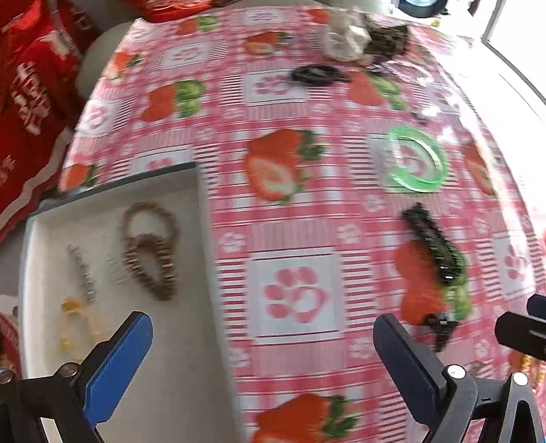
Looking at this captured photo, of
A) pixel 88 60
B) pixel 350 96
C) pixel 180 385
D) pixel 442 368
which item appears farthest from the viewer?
pixel 88 60

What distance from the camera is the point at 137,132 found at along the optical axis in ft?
0.91

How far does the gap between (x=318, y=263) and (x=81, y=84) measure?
2.356 feet

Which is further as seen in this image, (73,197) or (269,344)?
(73,197)

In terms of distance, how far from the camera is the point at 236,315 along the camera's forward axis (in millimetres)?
193

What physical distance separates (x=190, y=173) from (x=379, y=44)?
0.34 m

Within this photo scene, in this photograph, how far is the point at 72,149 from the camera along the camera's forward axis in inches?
10.31

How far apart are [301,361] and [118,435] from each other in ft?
0.58

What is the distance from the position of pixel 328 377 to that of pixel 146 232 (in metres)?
0.20

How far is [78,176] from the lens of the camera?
0.26 meters

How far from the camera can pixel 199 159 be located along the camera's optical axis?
25.3cm

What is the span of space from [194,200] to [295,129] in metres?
0.13

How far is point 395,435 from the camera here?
14.7 cm

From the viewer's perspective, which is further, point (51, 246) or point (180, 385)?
point (51, 246)

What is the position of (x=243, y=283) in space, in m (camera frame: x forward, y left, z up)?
(0.203, 0.023, -0.048)

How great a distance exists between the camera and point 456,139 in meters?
0.26

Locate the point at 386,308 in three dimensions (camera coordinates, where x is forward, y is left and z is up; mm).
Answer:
(191, -92, -69)

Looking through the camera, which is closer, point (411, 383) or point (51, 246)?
point (411, 383)

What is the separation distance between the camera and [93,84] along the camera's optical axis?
0.48 meters

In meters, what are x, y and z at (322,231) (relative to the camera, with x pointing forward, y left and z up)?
(0.219, -0.042, -0.008)

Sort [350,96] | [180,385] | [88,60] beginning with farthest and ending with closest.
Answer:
1. [88,60]
2. [350,96]
3. [180,385]

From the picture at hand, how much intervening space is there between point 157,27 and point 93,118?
28.0 centimetres

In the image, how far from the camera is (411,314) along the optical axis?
0.19 metres
